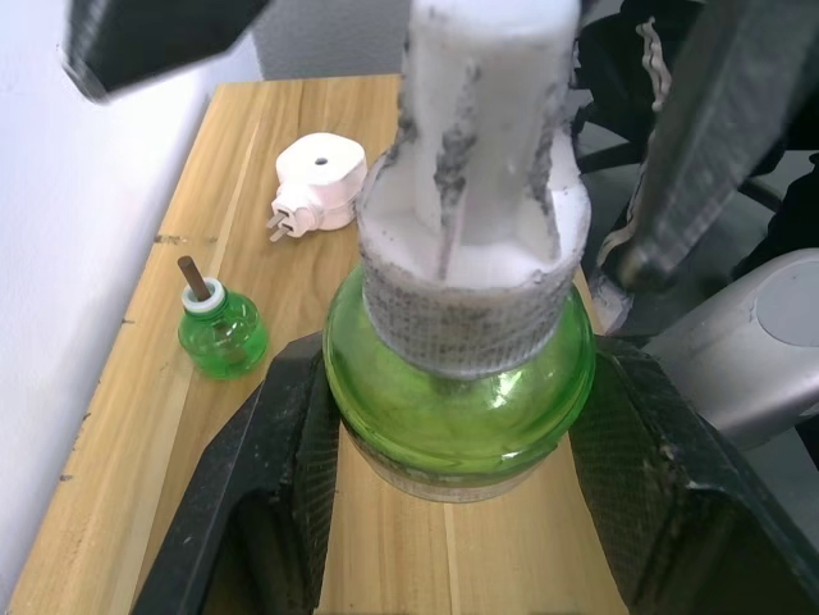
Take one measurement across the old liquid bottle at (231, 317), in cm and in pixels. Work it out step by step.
True size ≈ 3.9 cm
Endpoints: (182, 317), (260, 318)
Apparent size = √((260 - 182)² + (318 - 317)²) = 78 px
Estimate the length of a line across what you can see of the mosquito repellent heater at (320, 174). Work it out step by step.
True size ≈ 7.1 cm
Endpoints: (312, 231), (326, 132)
Apparent size = √((326 - 312)² + (231 - 132)²) = 100 px
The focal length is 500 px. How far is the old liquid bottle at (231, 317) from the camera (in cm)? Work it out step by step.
Depth = focal length × true size / apparent size = 500 × 3.9 / 78 = 25.0 cm
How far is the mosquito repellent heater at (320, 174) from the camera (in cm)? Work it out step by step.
Depth = focal length × true size / apparent size = 500 × 7.1 / 100 = 35.5 cm
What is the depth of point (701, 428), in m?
0.063
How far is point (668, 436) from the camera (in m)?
0.061
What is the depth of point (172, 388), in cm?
28.8
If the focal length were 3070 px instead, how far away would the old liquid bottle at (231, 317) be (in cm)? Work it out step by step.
Depth = focal length × true size / apparent size = 3070 × 3.9 / 78 = 153.5 cm
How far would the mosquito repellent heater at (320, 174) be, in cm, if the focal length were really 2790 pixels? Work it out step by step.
Depth = focal length × true size / apparent size = 2790 × 7.1 / 100 = 198.1 cm
